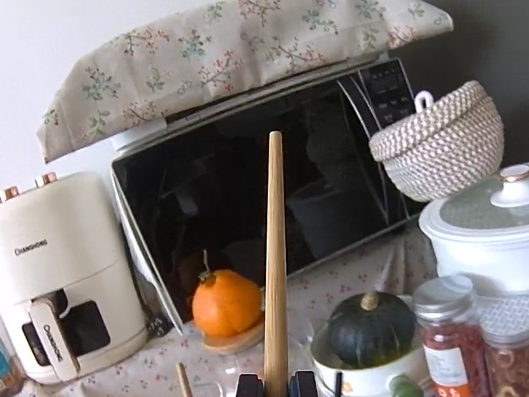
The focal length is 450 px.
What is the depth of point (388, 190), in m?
0.68
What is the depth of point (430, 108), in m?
0.47
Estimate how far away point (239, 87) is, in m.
0.57
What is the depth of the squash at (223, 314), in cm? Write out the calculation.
Physical size ≈ 7.6 cm
Endpoints: (215, 337), (238, 273)
Apparent size = √((238 - 215)² + (337 - 273)²) = 68 px
Depth = focal length · physical size / apparent size = 450 · 7.6 / 68 = 50.3 cm
